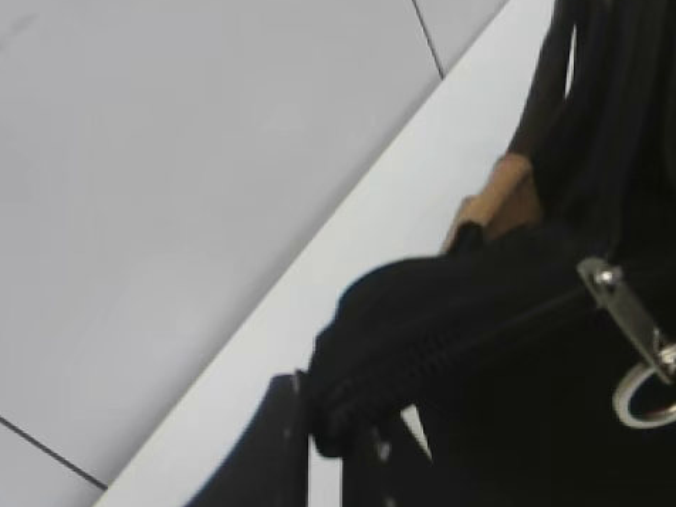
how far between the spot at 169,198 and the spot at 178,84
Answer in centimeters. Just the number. 6.8
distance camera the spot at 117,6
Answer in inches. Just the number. 13.8
